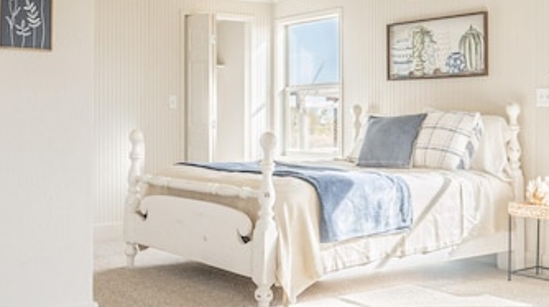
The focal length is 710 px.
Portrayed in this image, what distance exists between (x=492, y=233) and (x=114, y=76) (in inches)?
122

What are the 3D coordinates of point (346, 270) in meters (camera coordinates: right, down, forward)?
(0.38, 0.63, 3.96)

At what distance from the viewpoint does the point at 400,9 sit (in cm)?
558

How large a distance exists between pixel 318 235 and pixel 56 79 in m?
1.59

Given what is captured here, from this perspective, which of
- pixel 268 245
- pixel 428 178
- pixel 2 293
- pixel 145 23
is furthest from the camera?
pixel 145 23

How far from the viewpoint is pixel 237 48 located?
6.68m

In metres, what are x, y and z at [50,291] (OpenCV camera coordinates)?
(-1.00, 0.62, 3.11)

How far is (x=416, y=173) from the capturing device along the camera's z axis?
4.56 metres

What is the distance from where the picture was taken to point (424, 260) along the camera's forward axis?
4416 millimetres

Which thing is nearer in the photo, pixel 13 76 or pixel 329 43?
pixel 13 76

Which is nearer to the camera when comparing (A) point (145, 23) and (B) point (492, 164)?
(B) point (492, 164)

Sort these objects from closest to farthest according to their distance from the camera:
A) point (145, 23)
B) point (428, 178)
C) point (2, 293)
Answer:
point (2, 293) → point (428, 178) → point (145, 23)

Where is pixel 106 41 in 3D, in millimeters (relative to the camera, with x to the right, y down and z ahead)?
(-1383, -920, 5730)

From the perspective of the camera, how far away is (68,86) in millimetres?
3133

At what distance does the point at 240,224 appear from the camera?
12.4ft

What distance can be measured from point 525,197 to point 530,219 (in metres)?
0.14

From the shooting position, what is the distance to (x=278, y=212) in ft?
12.1

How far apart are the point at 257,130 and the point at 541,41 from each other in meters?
2.72

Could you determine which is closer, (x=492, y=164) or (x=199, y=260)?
(x=199, y=260)

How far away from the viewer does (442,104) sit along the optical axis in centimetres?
536

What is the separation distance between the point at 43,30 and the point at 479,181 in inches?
115

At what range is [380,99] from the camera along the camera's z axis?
578cm

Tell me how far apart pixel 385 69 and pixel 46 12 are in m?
3.27
